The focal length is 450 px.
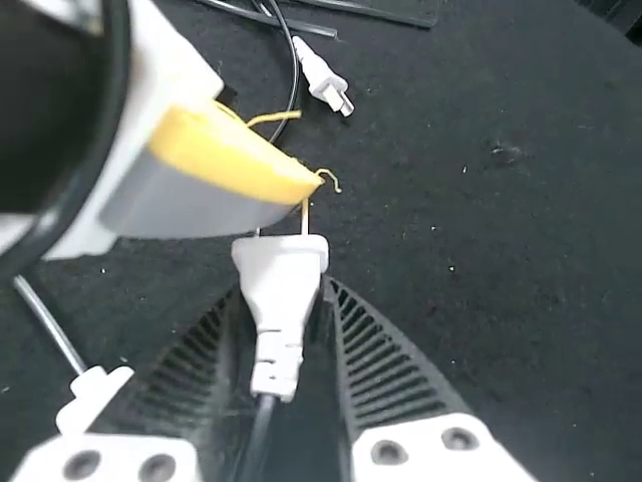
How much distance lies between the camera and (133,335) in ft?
0.59

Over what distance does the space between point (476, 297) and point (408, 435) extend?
15.3cm

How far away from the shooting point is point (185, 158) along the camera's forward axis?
0.07 m

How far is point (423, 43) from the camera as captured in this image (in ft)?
0.95

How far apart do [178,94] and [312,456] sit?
14.8 cm

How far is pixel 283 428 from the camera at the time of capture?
17.3cm

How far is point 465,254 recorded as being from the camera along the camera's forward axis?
0.23 m

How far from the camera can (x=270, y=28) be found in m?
0.27

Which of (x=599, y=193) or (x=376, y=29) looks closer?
(x=599, y=193)

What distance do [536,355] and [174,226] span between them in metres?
0.19

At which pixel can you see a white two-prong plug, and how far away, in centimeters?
[280,262], 11.2 centimeters

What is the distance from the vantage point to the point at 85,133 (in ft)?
0.21

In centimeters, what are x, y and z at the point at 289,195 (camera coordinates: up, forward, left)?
(0.8, 9.7, 0.5)

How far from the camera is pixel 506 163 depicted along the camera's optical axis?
25.8 centimetres

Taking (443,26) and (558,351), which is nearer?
(558,351)

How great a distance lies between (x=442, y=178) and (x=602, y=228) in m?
0.09

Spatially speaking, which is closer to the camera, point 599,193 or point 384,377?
point 384,377

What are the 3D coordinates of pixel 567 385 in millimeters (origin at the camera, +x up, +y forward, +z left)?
(-68, 205, -113)
